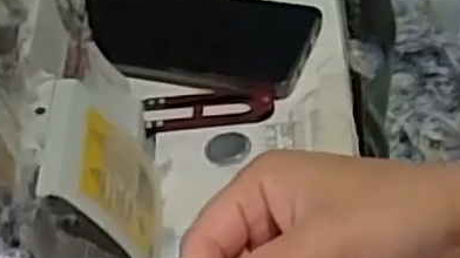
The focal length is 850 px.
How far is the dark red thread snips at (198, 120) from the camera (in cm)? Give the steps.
Opposite edges: (145, 123), (274, 108)
Physical size ≈ 7.7 cm
Apparent size = √((274 − 145)² + (123 − 108)²) = 130 px
Depth = focal length × physical size ÷ apparent size = 850 × 7.7 ÷ 130 = 50.3 cm
